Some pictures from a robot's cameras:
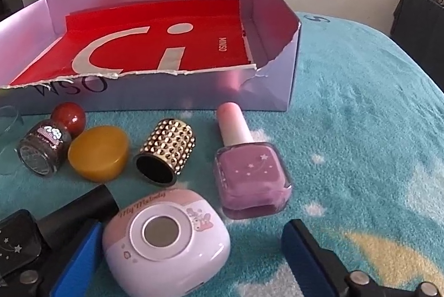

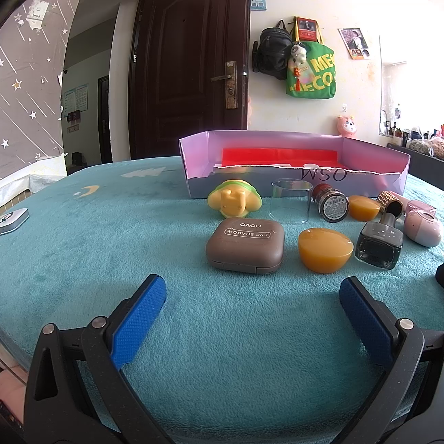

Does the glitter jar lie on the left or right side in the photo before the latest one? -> left
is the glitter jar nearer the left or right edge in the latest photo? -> right
